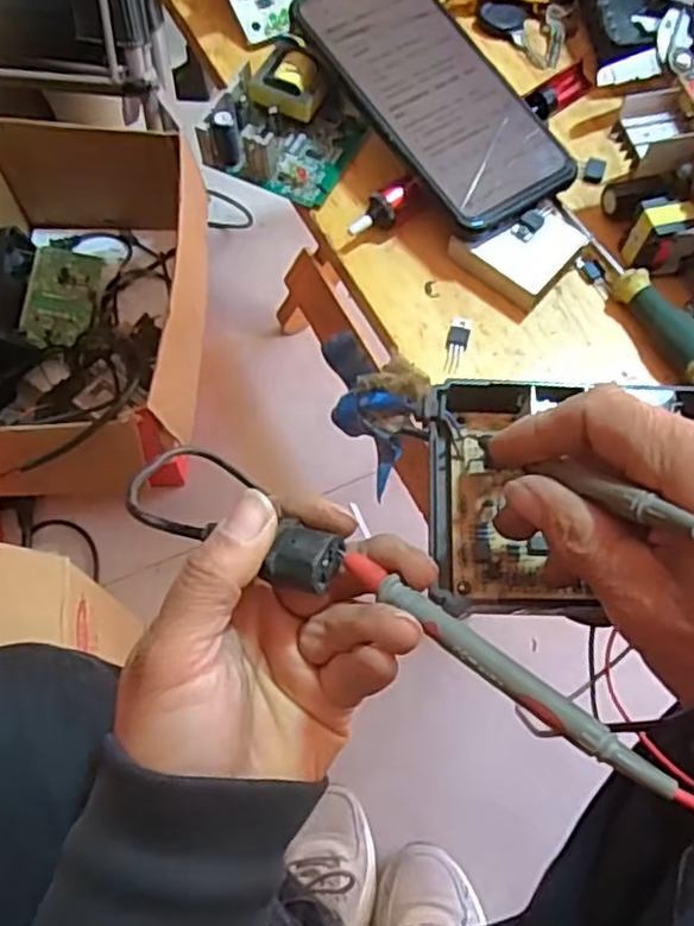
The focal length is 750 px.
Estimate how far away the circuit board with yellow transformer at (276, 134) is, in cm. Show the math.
Endpoints: (297, 41), (210, 168)
True span ≈ 8.2 cm
Span in pixels = √((297 - 210)² + (168 - 41)²) = 154 px
Distance from the camera = focal length × true span / span in pixels = 750 × 8.2 / 154 = 39.9 cm
